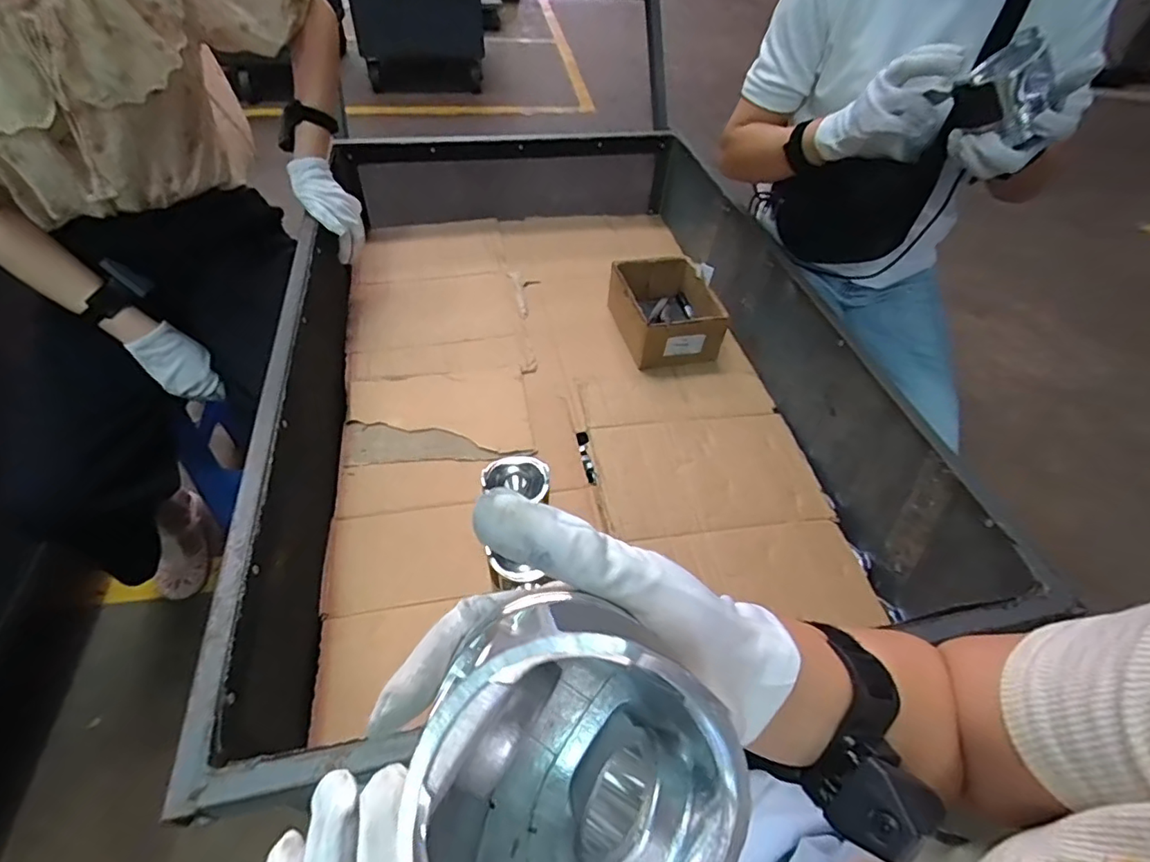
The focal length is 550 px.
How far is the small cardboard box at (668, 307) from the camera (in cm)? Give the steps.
Opposite edges: (610, 313), (727, 313)
Real size ≈ 21.6 cm
Apparent size = 727 - 610 = 117 px
Depth = focal length · real size / apparent size = 550 · 21.6 / 117 = 101.5 cm
